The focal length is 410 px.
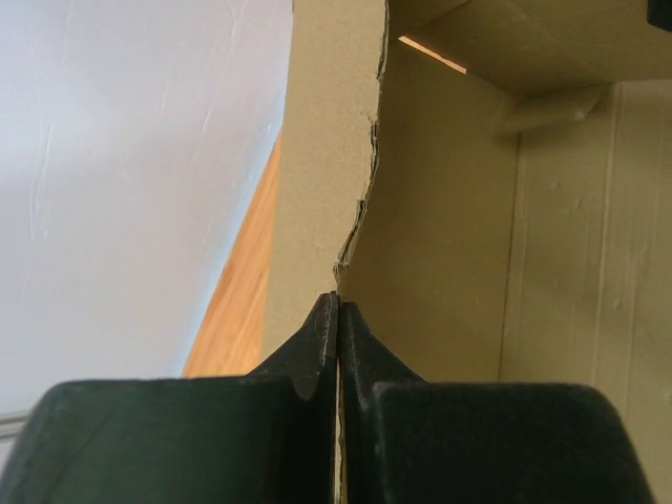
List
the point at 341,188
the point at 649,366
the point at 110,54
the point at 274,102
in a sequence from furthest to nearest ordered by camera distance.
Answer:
the point at 274,102
the point at 110,54
the point at 649,366
the point at 341,188

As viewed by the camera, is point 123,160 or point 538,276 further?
point 123,160

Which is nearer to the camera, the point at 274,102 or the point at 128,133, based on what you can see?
the point at 128,133

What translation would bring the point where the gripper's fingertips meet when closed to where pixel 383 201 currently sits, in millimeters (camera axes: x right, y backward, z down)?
(23, -76, -48)

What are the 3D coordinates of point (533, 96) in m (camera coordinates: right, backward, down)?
(0.126, -0.267, -0.105)

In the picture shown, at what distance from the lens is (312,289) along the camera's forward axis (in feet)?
0.521

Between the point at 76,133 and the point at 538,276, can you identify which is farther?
the point at 76,133

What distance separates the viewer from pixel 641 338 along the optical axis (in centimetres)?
22.5

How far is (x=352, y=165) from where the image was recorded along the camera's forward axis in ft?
0.497

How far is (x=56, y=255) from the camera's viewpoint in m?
0.499

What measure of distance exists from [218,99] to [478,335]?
1.317ft

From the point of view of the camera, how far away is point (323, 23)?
168mm

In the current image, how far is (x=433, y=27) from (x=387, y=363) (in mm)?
186

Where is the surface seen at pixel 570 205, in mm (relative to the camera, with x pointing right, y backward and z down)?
(144, -257, -32)

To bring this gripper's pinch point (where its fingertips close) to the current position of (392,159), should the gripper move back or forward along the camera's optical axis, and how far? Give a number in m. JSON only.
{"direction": "forward", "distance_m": 0.076}

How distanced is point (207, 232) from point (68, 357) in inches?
10.89

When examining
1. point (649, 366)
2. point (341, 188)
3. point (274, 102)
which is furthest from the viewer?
point (274, 102)

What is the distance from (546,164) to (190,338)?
0.608m

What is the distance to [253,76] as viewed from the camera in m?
0.492

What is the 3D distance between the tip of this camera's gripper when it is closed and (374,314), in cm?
8.2

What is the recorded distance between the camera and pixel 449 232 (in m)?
0.251

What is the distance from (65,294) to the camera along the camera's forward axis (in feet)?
1.753

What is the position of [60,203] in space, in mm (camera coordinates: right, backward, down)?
(-325, -467, -61)

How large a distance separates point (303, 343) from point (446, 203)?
174mm

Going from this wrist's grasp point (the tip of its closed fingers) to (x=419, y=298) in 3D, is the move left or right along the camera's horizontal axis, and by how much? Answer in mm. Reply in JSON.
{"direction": "right", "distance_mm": 46}

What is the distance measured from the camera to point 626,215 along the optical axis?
23.4 centimetres
